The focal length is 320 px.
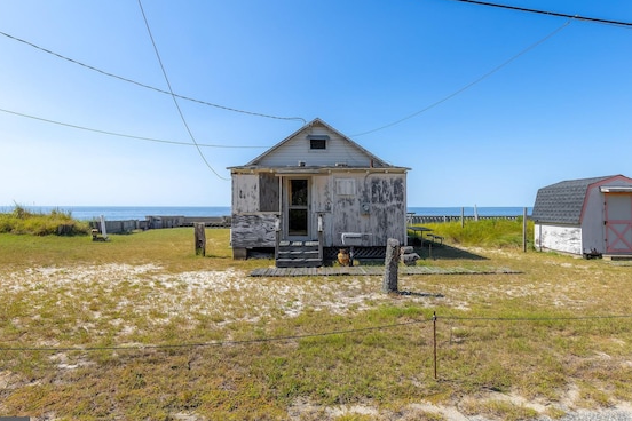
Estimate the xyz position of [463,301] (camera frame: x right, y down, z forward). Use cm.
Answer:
(339, 209, 751)

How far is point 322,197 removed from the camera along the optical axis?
44.1 feet

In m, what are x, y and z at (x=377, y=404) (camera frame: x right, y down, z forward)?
(0.67, 2.13, 3.62)

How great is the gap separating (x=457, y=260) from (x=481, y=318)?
7597 millimetres

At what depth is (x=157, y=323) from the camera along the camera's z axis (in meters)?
6.16

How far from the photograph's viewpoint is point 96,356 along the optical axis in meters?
4.75

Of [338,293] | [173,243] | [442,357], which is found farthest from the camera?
[173,243]

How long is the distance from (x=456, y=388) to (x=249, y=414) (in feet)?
7.93

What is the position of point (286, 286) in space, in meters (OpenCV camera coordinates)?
(-0.81, 2.10, 9.04)

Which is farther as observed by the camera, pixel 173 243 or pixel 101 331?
pixel 173 243

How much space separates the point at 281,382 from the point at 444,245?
1629cm

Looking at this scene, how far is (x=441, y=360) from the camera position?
180 inches

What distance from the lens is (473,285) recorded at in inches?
357

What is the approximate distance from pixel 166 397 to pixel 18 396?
66.1 inches

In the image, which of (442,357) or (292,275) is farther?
(292,275)

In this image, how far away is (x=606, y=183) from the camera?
1360 cm

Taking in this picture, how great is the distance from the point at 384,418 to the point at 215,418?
1.72m

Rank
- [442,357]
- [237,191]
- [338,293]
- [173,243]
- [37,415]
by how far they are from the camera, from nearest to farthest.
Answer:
[37,415]
[442,357]
[338,293]
[237,191]
[173,243]

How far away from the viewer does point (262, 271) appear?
1086 centimetres

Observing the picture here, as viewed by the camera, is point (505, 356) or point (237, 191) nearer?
point (505, 356)

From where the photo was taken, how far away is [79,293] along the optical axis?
8128mm

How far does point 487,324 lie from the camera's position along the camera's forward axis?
233 inches

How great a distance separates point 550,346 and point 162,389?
18.2ft
